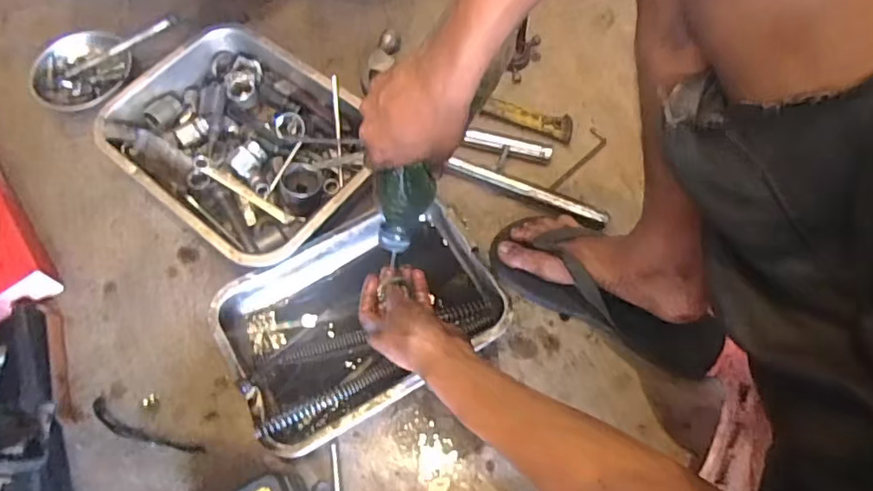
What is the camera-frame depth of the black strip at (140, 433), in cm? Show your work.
Opposite edges: (94, 399), (202, 453)
Actual span across the view ≈ 13.2 cm
Span in pixels = √((202 − 94)² + (453 − 399)²) = 121 px
Focal length ≈ 560 px
Depth = focal length × actual span ÷ span in pixels = 560 × 13.2 ÷ 121 = 61.1 cm
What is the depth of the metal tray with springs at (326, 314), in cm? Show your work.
Opposite edges: (238, 386), (478, 256)
Actual span across the view ≈ 31.2 cm
Span in pixels = √((478 − 238)² + (386 − 256)²) = 273 px
Depth = focal length × actual span ÷ span in pixels = 560 × 31.2 ÷ 273 = 64.0 cm
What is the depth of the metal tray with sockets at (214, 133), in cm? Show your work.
Opposite edges: (158, 62), (333, 215)
Actual span across the view ≈ 31.0 cm
Span in pixels = √((333 − 158)² + (215 − 62)²) = 232 px
Depth = focal length × actual span ÷ span in pixels = 560 × 31.0 ÷ 232 = 74.8 cm
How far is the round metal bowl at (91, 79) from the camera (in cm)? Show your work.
Opposite edges: (30, 71), (131, 70)
Actual span across the view ≈ 15.1 cm
Span in pixels = √((131 − 30)² + (71 − 70)²) = 101 px
Depth = focal length × actual span ÷ span in pixels = 560 × 15.1 ÷ 101 = 83.7 cm
